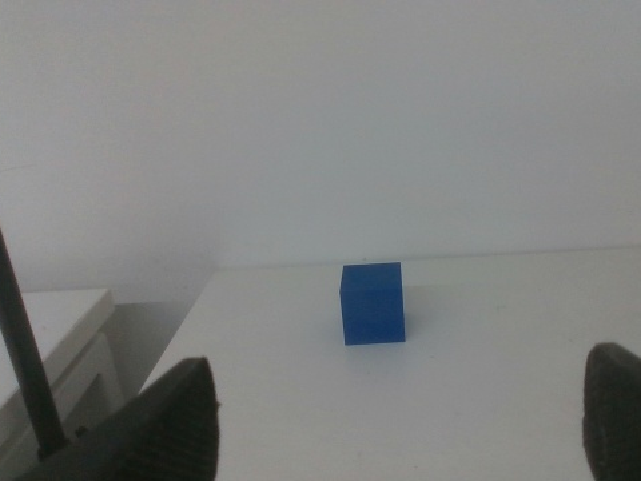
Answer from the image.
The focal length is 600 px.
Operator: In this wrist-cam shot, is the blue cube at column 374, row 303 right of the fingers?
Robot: no
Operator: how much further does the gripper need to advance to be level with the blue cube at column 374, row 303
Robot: 34.2 centimetres
